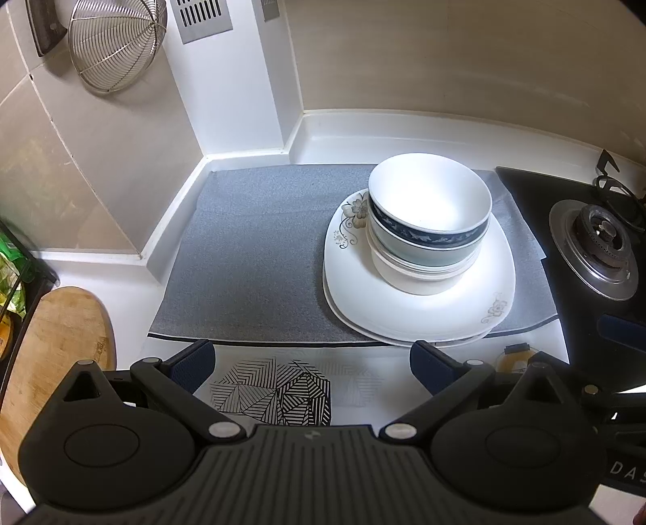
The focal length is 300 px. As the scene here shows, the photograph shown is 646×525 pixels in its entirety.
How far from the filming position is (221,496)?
4.1 cm

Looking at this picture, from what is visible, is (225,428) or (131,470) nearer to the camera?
(131,470)

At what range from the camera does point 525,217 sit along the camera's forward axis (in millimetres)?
376

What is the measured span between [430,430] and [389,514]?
1.11 inches

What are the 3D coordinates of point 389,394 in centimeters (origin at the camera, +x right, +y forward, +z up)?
(6.1, 24.5, -10.6)

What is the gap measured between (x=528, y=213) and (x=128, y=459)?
0.508m

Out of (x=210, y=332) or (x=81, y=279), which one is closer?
(x=210, y=332)

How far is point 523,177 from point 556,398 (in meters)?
0.524

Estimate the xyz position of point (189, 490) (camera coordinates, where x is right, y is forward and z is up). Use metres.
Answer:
(-0.024, 0.041, -0.039)

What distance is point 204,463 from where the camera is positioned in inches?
1.92

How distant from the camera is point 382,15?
43.6cm

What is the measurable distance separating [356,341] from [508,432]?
24.0cm

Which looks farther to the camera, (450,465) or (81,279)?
(81,279)

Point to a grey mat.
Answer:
(250, 258)

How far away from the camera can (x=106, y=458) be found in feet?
0.138

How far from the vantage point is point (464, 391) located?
0.075 m

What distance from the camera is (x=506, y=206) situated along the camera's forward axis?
0.385 metres

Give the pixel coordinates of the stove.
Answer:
(598, 250)

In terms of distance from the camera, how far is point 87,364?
0.078 metres
